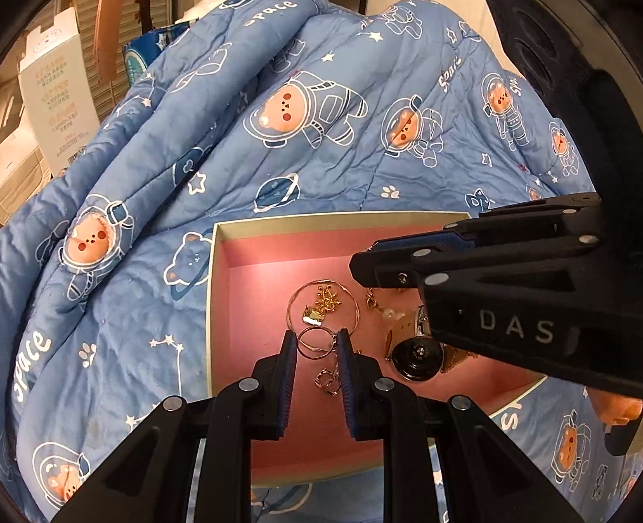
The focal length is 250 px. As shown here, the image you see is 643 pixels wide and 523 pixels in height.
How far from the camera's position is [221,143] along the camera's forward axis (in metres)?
0.20

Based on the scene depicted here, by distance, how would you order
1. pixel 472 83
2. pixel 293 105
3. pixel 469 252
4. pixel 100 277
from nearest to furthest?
pixel 469 252 < pixel 100 277 < pixel 293 105 < pixel 472 83

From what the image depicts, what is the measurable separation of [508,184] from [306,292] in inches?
14.11

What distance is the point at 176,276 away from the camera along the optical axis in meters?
0.17

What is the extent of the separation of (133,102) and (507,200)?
19.71 inches

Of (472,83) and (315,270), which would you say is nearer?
(315,270)

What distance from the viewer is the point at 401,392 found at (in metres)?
0.07

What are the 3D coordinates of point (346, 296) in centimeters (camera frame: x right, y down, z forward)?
(1.8, 2.6, 18.4)

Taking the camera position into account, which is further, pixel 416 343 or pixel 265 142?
pixel 265 142

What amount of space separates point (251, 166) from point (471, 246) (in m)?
0.19

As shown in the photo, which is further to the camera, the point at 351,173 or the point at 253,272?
the point at 351,173

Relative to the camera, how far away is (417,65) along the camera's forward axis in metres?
0.20

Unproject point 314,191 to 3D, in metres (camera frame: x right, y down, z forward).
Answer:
(-0.007, -0.069, 0.244)

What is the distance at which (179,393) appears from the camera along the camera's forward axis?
0.409 feet

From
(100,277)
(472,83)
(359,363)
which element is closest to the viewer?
(359,363)

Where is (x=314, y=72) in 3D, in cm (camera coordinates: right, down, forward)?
(-0.5, -17.2, 18.4)

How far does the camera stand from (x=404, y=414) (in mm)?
59

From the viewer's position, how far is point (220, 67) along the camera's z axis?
0.526ft

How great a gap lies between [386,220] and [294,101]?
13.2 centimetres

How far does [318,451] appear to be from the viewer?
4.69 inches

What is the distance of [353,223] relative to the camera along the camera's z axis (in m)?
0.18

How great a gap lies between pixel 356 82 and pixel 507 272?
221 mm

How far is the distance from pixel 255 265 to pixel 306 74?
0.584 ft
